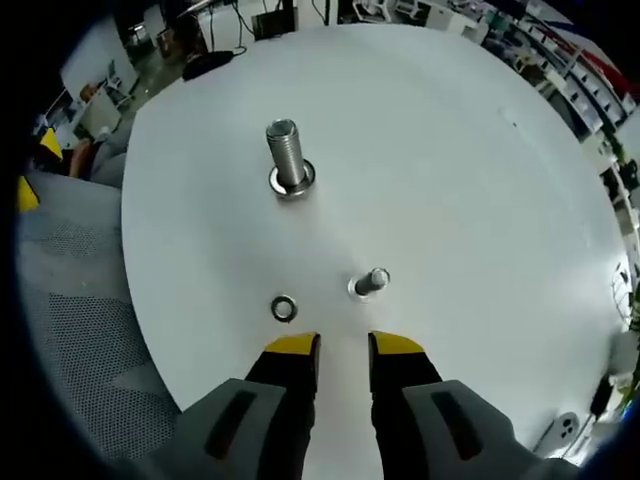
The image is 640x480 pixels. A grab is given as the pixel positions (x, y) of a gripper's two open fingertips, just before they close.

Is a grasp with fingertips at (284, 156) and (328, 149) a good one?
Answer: No

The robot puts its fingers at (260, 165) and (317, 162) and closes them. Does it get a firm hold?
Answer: Yes

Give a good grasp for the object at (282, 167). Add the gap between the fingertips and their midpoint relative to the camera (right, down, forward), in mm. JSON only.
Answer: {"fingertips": [[267, 161], [311, 154]], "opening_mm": 31, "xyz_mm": [-32, -58, 138]}

